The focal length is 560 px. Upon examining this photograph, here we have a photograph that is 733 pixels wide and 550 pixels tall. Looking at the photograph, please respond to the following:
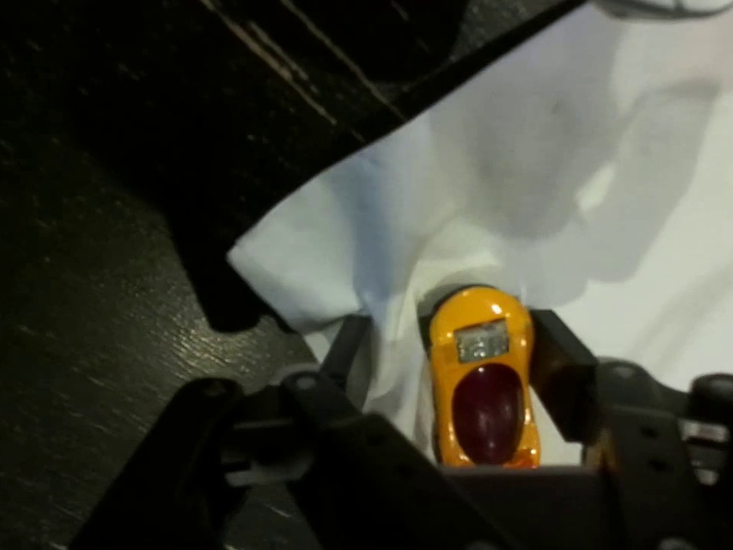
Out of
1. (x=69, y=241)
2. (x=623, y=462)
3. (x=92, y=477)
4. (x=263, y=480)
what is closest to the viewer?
(x=623, y=462)

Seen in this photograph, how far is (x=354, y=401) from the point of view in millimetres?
116

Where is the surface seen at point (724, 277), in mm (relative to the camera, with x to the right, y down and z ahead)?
(113, 1, 181)

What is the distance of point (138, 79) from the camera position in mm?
129

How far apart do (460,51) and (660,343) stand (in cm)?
11.7

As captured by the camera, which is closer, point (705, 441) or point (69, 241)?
point (705, 441)

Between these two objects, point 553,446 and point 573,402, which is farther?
point 553,446

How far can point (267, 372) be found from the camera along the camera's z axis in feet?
0.538

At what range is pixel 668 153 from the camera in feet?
0.527

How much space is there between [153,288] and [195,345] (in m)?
0.020

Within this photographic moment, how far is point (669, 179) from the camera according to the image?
0.164 metres

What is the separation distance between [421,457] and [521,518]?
0.68 inches

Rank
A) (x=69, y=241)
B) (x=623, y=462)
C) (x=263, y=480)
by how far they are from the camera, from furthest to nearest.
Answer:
(x=69, y=241) → (x=263, y=480) → (x=623, y=462)

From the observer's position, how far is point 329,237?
14.9cm

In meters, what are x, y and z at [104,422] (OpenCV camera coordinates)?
(-0.076, 0.043, 0.161)

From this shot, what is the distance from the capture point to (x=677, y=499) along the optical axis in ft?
0.260

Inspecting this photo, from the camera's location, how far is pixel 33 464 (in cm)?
16.1

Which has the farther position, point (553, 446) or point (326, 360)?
point (553, 446)

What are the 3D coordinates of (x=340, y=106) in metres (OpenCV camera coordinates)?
(-0.007, -0.042, 0.139)

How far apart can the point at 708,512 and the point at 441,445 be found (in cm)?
8.9

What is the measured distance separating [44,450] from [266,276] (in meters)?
0.085

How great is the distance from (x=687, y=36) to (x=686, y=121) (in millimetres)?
22

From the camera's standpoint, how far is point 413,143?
143 millimetres
